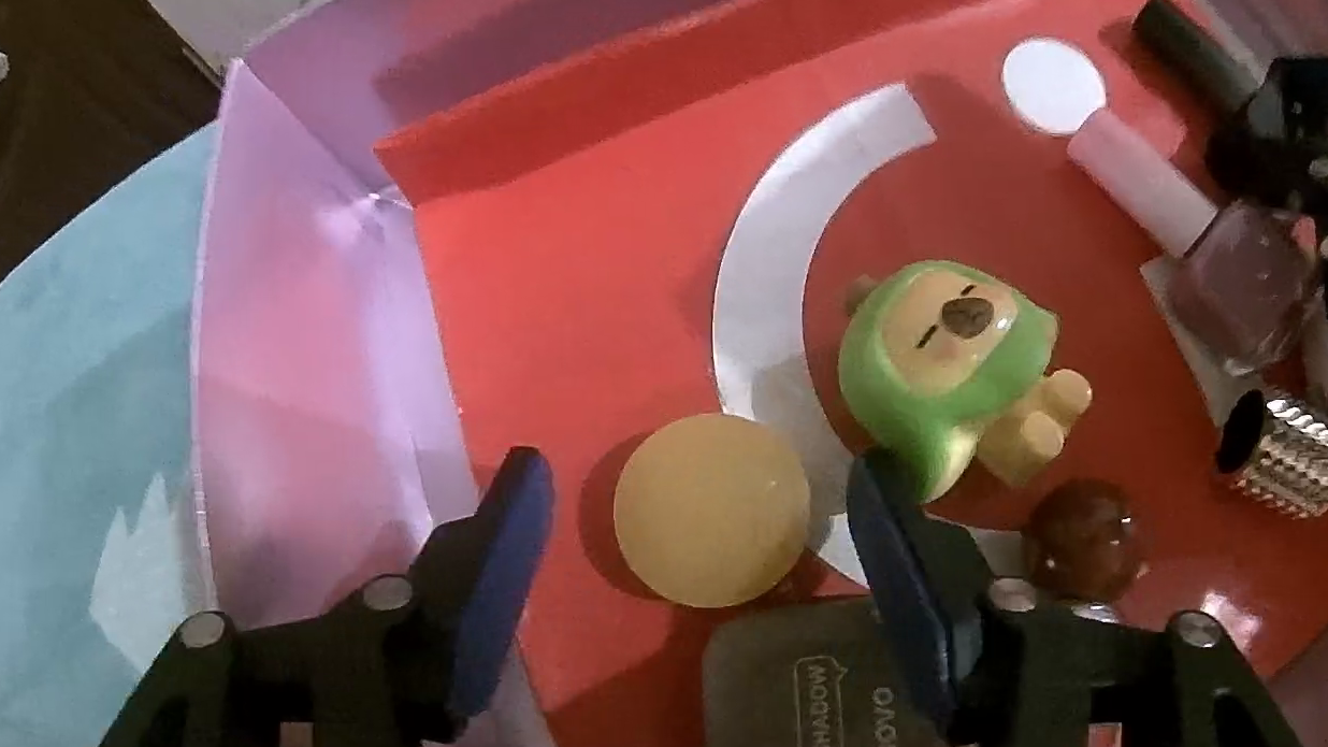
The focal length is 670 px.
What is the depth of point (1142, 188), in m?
0.134
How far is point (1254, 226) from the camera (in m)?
0.118
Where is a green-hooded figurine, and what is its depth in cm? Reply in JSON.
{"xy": [944, 352], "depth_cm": 10.8}
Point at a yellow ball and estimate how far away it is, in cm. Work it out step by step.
Position in the image: (712, 507)
Edges: (612, 511), (811, 511)
Size in the image = 811 − 612 = 199 px
True size ≈ 3.8 cm
Depth = focal length × true size ÷ size in the image = 670 × 3.8 ÷ 199 = 12.8 cm
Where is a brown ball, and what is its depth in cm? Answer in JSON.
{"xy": [1084, 540], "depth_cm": 10.1}
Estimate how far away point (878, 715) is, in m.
0.097
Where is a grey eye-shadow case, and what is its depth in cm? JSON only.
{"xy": [824, 720], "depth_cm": 9.8}
